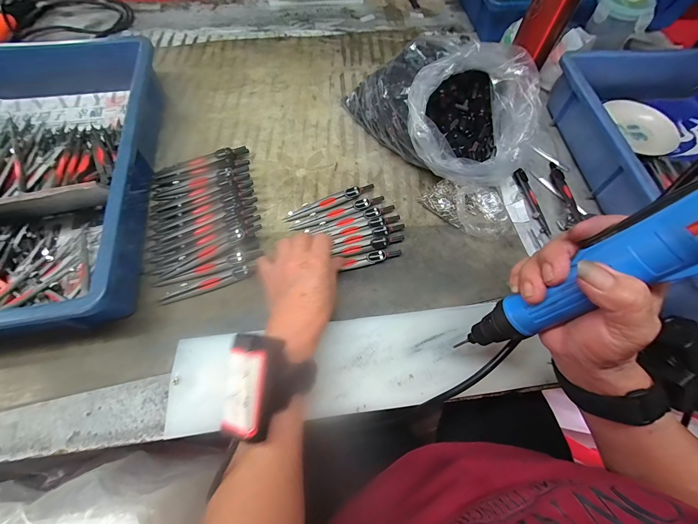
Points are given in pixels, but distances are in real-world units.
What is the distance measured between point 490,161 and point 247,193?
327 millimetres

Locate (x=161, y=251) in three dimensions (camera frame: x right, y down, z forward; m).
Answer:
(-0.231, -0.013, 0.380)

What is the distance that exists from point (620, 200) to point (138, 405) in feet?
1.988

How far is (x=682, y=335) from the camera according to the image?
223 mm

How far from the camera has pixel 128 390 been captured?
12.54 inches

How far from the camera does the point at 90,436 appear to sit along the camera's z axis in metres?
0.298

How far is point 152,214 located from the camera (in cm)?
40.8

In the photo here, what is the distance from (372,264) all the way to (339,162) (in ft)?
0.592

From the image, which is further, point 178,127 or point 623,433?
point 178,127

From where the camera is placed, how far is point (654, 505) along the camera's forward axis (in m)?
0.195

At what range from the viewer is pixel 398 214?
424 millimetres

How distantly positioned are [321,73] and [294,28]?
0.495 feet

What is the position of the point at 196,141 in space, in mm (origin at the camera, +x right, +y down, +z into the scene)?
(-234, -185, 472)

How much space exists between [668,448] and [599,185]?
32.9 cm

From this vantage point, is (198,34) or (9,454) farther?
(198,34)

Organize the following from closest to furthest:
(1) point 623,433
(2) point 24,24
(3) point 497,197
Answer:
1. (1) point 623,433
2. (3) point 497,197
3. (2) point 24,24

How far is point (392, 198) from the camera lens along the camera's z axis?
43.6 cm

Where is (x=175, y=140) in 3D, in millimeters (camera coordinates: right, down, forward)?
(-264, -185, 470)

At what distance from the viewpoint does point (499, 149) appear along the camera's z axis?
0.443 metres

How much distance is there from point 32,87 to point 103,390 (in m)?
0.518

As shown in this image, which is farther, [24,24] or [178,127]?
[24,24]

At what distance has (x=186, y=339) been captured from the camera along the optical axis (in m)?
0.333

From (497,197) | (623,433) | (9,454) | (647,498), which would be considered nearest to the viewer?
(647,498)
